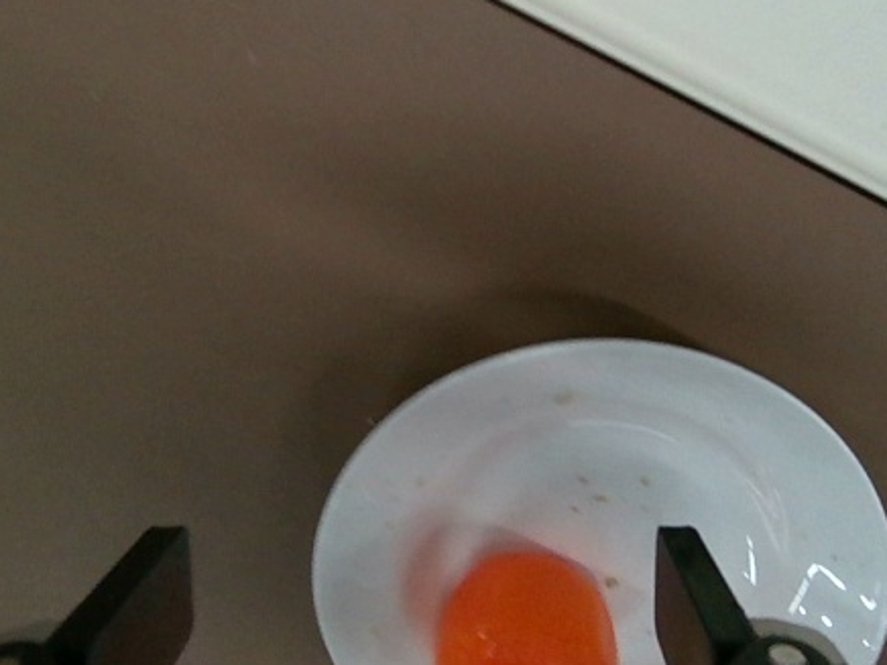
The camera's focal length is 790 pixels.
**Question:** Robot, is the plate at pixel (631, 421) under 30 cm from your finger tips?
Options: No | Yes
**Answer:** Yes

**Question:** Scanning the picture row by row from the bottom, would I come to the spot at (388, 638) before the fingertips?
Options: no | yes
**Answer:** yes

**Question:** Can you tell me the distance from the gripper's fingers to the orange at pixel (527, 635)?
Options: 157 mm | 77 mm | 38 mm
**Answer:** 157 mm

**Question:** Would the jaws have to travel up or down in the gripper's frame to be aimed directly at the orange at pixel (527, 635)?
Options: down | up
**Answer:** down

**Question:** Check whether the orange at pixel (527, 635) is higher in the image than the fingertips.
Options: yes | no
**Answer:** no

